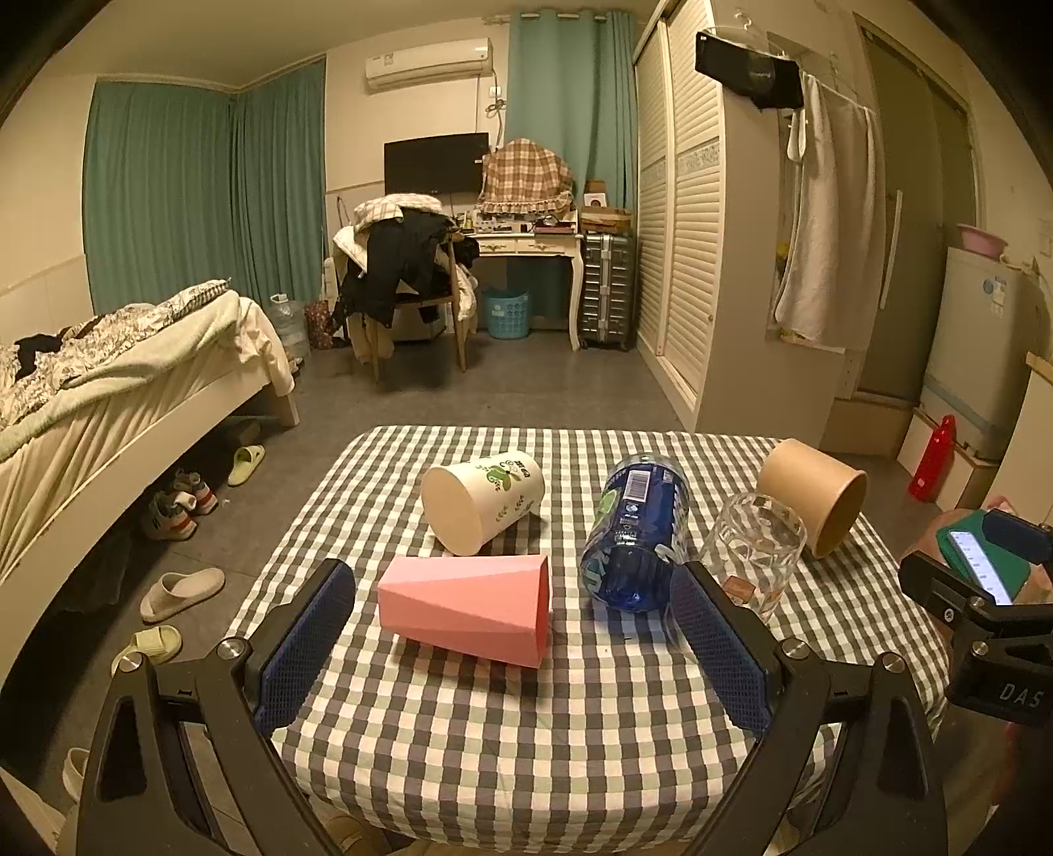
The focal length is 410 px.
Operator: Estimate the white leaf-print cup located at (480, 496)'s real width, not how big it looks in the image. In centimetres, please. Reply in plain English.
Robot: To fit around the white leaf-print cup located at (480, 496), the fingers should spread 6.3 cm.
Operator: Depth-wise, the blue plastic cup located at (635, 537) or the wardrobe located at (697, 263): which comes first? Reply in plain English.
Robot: When the blue plastic cup located at (635, 537) and the wardrobe located at (697, 263) are compared by distance to the camera, the closer is the blue plastic cup.
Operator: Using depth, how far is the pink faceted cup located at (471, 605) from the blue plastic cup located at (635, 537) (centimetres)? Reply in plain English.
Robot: Measured point to point, the pink faceted cup located at (471, 605) and the blue plastic cup located at (635, 537) are 10.4 cm apart.
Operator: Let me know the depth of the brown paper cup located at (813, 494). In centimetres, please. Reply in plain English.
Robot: The z-distance from the camera to the brown paper cup located at (813, 494) is 26.4 cm.
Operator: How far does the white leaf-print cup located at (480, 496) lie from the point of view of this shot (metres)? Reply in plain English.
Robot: From the lens, the white leaf-print cup located at (480, 496) is about 0.279 m away.
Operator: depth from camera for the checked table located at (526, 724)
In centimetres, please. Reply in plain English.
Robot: Looking through the camera, the checked table located at (526, 724) is about 18.8 cm away.
